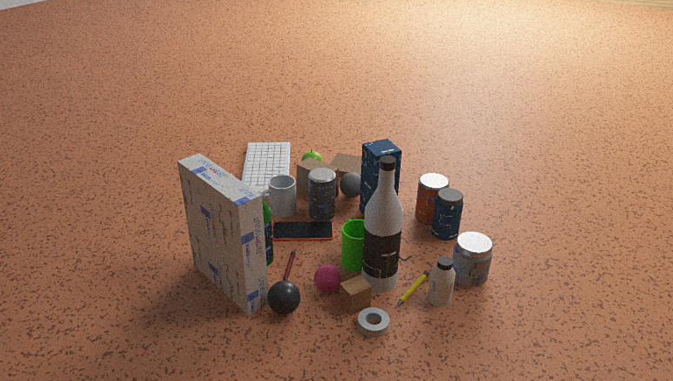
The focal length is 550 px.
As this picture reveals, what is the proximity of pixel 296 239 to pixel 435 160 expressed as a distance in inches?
21.99

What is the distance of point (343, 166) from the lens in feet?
5.118

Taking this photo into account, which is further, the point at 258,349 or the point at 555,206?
the point at 555,206

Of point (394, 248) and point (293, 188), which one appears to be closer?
point (394, 248)

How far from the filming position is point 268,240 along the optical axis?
3.919ft

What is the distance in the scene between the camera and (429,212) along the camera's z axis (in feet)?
4.403

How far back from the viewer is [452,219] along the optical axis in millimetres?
1273

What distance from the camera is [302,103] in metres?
1.984

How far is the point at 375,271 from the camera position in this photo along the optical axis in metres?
1.131

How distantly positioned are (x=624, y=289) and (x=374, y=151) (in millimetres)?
612

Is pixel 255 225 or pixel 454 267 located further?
pixel 454 267

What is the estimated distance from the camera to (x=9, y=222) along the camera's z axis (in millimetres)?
1348

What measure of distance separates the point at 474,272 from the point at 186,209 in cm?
61.3

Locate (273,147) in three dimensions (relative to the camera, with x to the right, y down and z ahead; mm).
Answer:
(-190, -129, 1658)

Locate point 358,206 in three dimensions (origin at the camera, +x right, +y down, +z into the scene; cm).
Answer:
(5.6, 4.2, 143.0)

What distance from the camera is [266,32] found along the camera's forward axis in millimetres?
2696

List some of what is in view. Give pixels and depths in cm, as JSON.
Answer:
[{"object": "can", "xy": [322, 194], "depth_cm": 132.4}, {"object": "ball", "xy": [327, 278], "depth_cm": 112.4}, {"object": "jar", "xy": [447, 214], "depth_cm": 126.6}]

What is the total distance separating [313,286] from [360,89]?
1.103m
